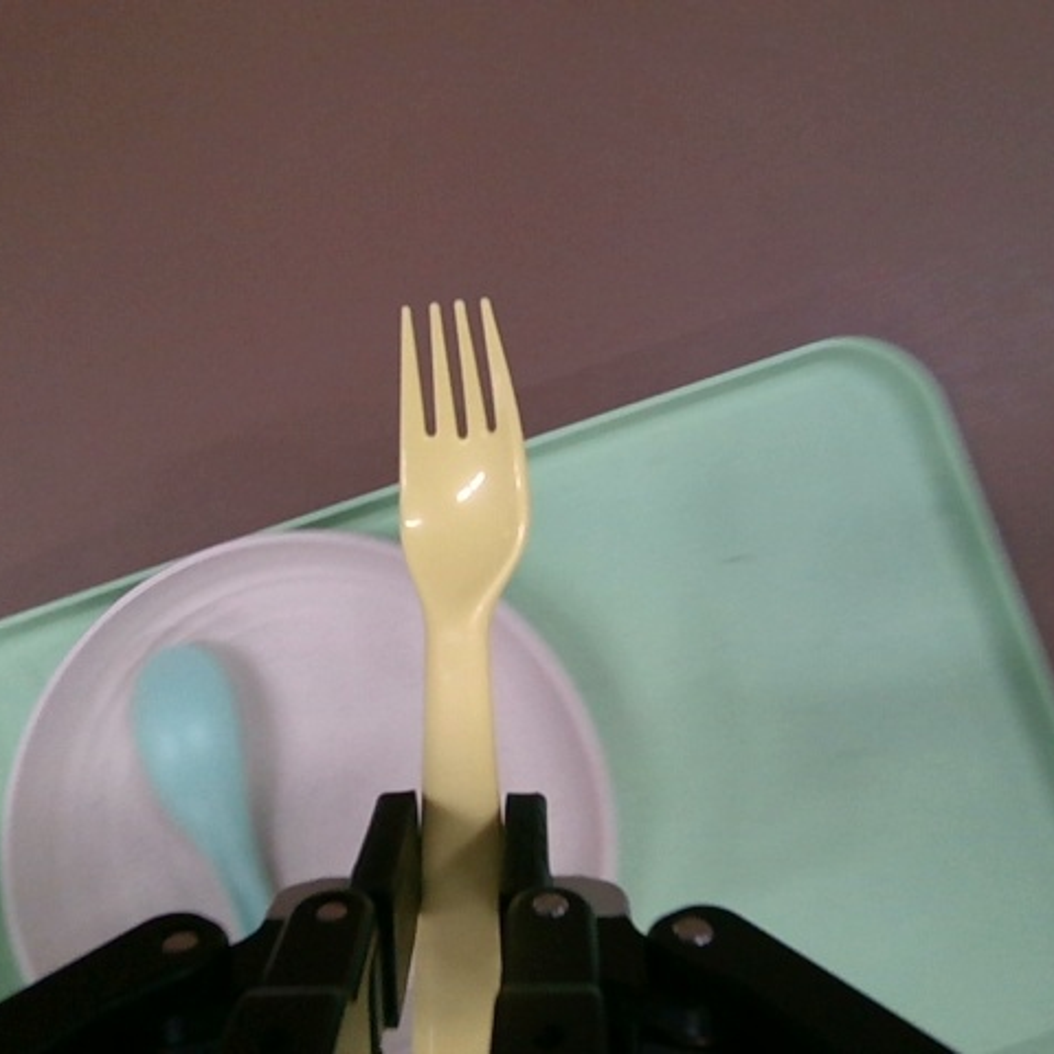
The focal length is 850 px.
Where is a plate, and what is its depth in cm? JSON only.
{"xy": [308, 613], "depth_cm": 29.1}
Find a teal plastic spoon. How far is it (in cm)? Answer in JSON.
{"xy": [187, 703], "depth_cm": 27.4}
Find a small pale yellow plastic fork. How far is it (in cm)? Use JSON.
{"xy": [464, 503], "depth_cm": 16.2}
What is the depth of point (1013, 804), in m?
0.285
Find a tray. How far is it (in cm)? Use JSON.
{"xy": [767, 582], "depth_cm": 29.3}
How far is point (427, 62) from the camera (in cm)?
31.6
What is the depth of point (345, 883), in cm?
12.8
